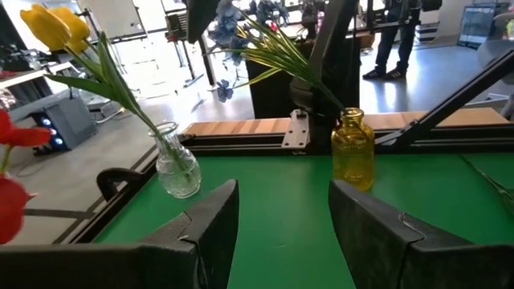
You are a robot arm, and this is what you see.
The lateral shift required before the jaws line up with the yellow vase is 122 millimetres to the right.
Ignoring sideways offset, the yellow vase is ahead of the fingertips along the gripper's axis by 262 millimetres.
